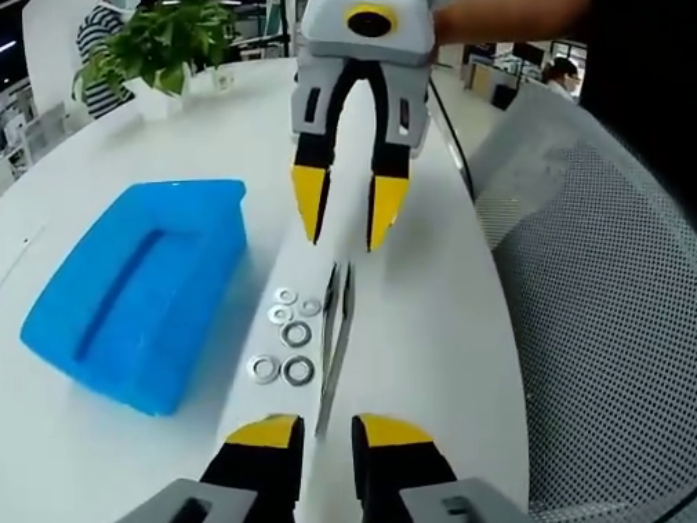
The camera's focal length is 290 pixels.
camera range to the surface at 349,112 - 504 mm
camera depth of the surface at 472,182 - 349 mm
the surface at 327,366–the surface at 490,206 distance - 287 mm
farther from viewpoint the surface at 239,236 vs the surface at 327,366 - The surface at 239,236
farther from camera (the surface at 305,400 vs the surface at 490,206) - The surface at 490,206
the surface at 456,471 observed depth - 118 mm
